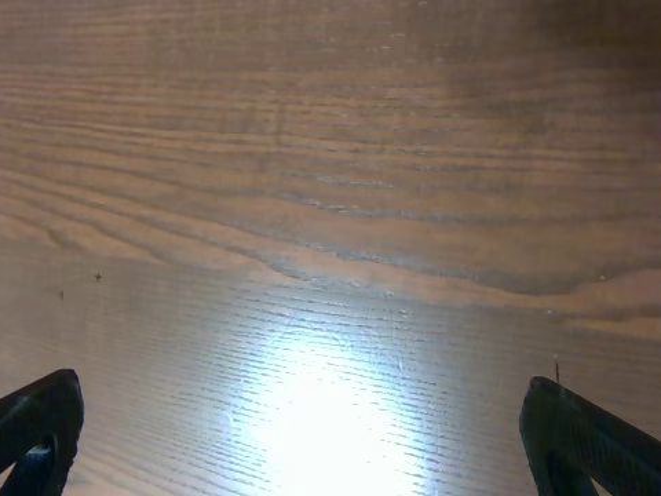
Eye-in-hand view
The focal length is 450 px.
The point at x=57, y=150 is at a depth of 31.6 centimeters.
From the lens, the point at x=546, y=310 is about 24.3 centimeters away.
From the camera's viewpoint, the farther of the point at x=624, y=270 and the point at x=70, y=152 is the point at x=70, y=152.
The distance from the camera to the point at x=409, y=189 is 25.6 centimeters.
